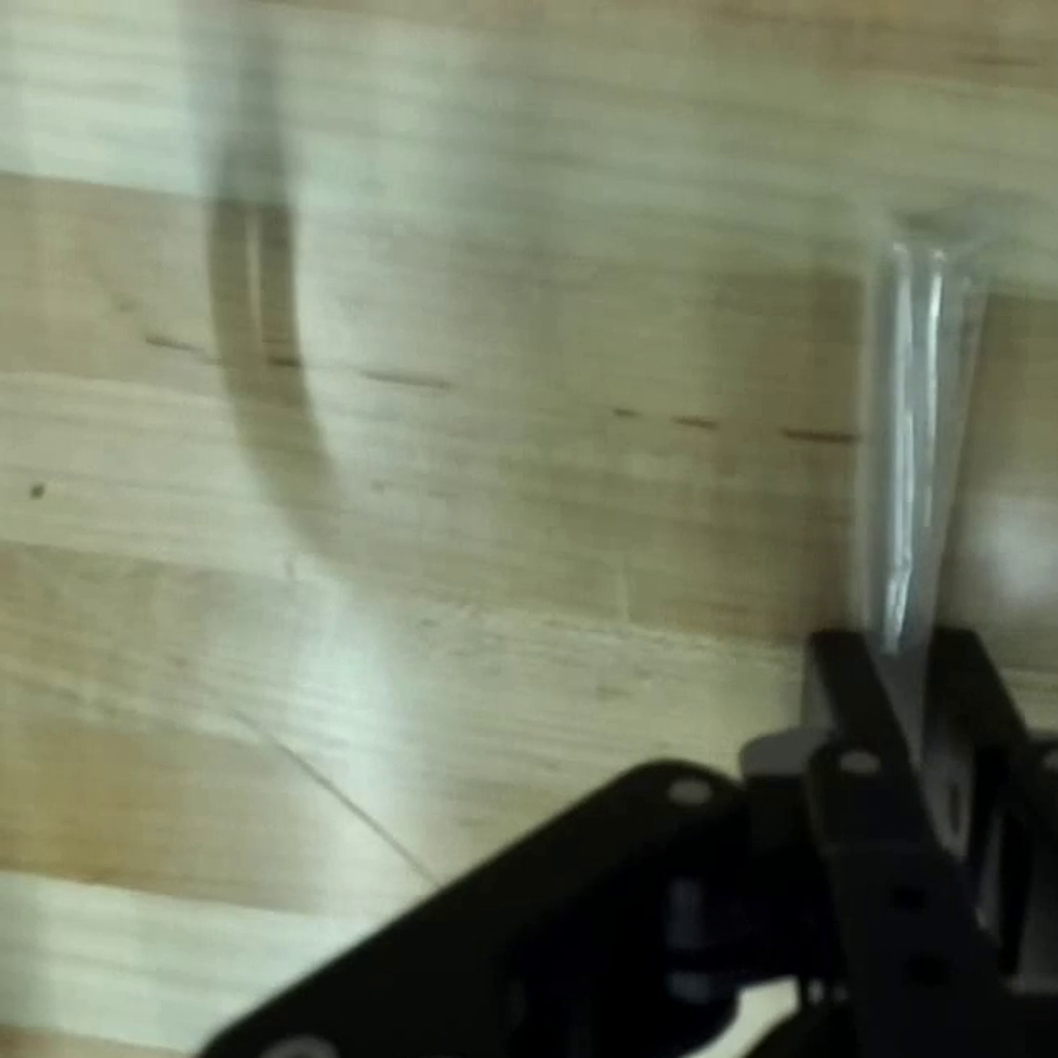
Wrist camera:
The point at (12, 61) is 0.000 m above the table.
